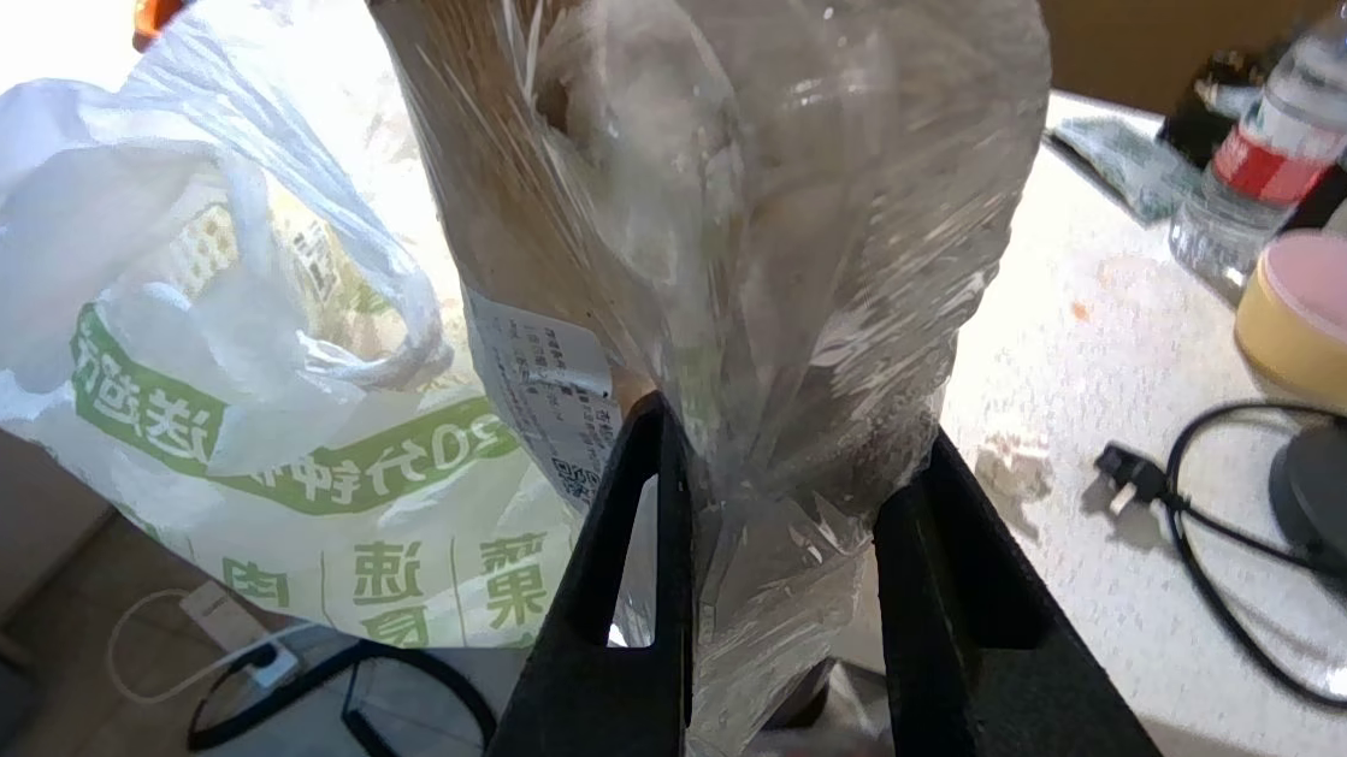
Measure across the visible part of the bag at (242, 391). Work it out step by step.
Actual size ≈ 19.9 cm
Opposite edges: (121, 89), (338, 628)
Size in pixels = sqrt((338 - 121)^2 + (628 - 89)^2) = 581 px
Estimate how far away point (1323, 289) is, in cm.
49.6
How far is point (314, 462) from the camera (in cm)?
23.8
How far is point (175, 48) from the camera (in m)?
0.267
